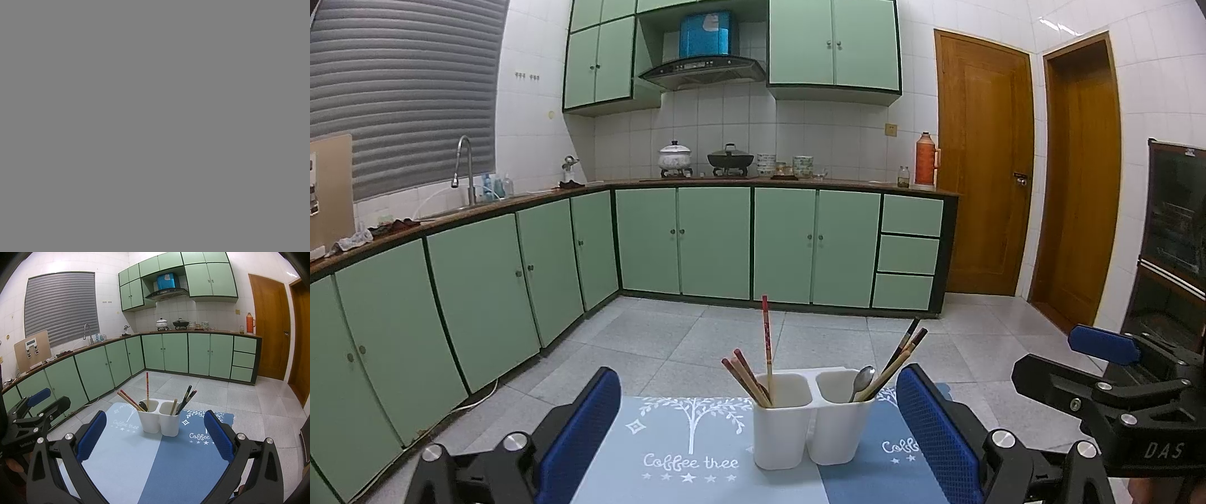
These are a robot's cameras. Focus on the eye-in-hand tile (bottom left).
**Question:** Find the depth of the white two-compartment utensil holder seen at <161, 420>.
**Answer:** Looks like 38.7 centimeters.

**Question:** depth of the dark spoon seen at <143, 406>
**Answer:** It's about 43.3 centimeters away.

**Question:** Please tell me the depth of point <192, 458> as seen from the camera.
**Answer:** 31.1 centimeters from the camera.

